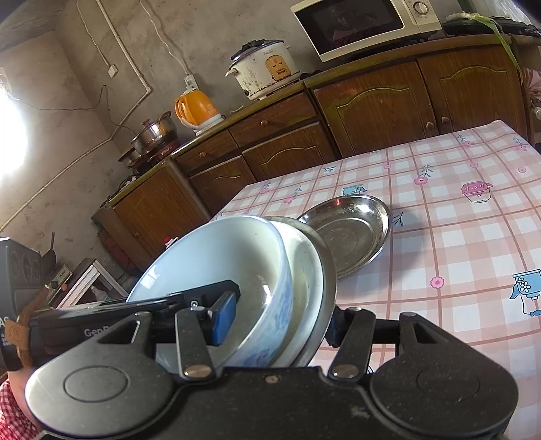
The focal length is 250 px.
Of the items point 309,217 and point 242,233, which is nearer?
point 242,233

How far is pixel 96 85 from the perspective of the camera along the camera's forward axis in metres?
1.51

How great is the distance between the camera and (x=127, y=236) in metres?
1.25

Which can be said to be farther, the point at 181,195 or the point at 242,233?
the point at 181,195

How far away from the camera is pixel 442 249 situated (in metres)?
0.29

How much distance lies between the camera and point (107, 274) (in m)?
1.25

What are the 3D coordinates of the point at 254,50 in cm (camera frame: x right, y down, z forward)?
(-6.2, -72.7, 78.4)

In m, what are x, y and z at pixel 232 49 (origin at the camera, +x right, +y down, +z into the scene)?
(-0.209, -1.012, 1.078)

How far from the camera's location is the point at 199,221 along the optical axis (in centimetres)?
128.5

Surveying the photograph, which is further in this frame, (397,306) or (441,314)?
(397,306)

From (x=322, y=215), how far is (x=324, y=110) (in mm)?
465

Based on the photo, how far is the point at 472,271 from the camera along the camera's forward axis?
235mm

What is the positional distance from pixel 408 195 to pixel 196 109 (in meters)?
1.01

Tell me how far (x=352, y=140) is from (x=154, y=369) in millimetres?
853

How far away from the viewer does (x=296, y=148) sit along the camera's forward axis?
880 millimetres

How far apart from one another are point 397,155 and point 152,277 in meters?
0.58

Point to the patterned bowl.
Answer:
[220, 254]

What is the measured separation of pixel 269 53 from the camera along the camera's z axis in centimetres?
79.5
